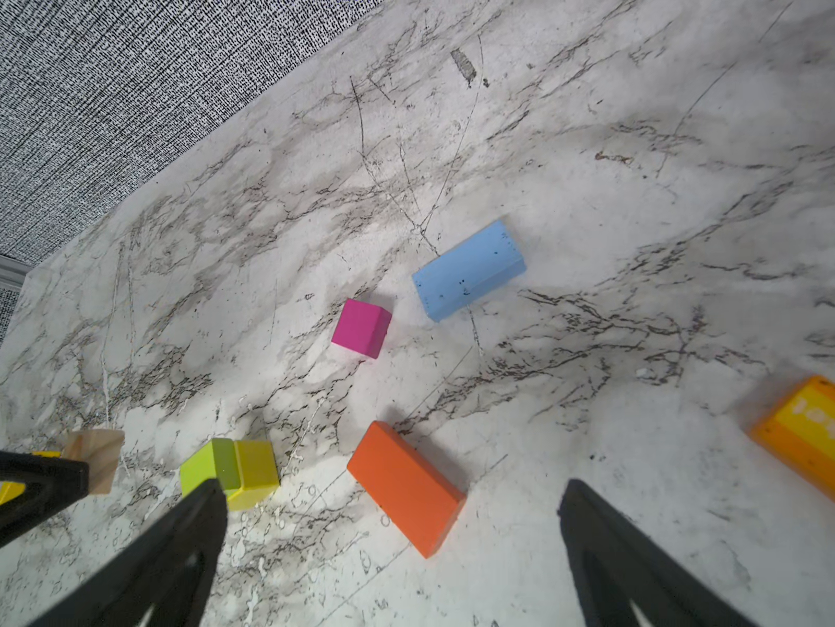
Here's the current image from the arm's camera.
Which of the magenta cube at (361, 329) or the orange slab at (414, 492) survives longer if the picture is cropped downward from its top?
the orange slab
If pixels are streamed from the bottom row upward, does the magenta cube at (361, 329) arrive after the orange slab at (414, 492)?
yes
